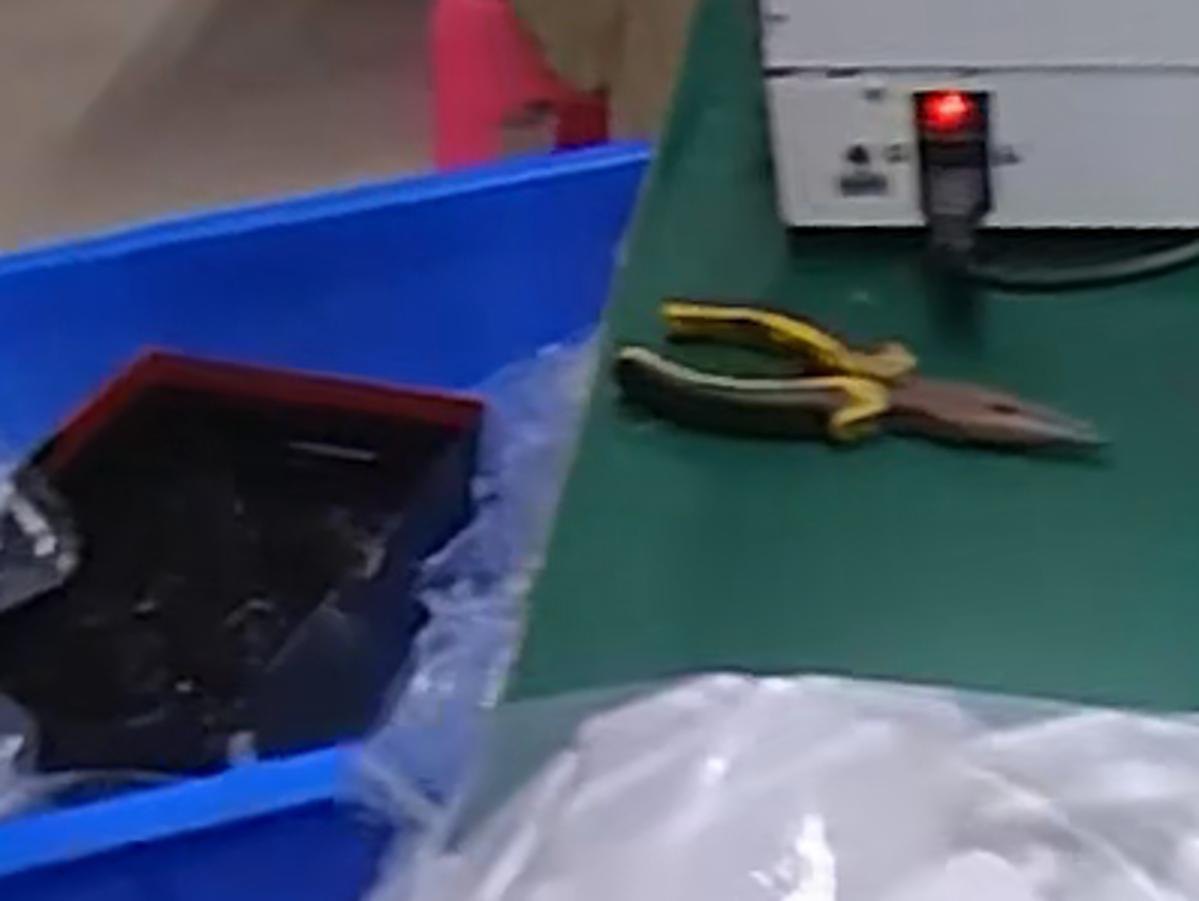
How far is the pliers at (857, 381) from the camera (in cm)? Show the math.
Edges: (619, 389), (1095, 429)
True size parallel to the image plane ≈ 15.3 cm
Apparent size = √((1095 − 619)² + (429 − 389)²) = 478 px
Focal length ≈ 1930 px
Depth = focal length × true size / apparent size = 1930 × 15.3 / 478 = 61.8 cm
